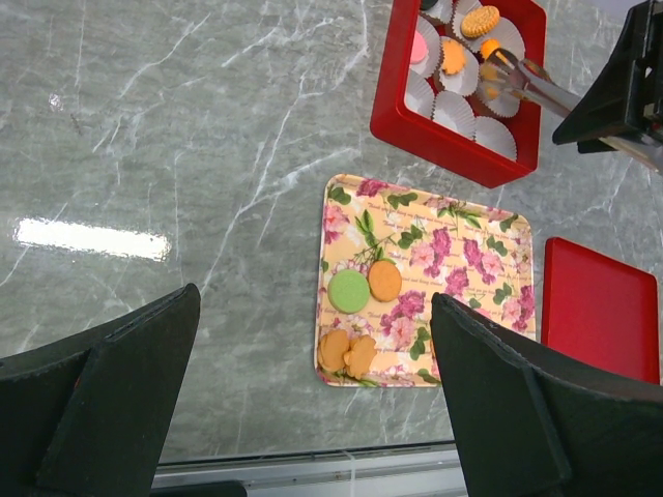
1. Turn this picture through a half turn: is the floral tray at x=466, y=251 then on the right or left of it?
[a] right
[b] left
b
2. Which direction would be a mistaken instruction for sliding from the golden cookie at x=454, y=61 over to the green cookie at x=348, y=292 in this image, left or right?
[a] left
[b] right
b
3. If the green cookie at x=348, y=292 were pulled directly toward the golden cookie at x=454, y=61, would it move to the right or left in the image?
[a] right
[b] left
a
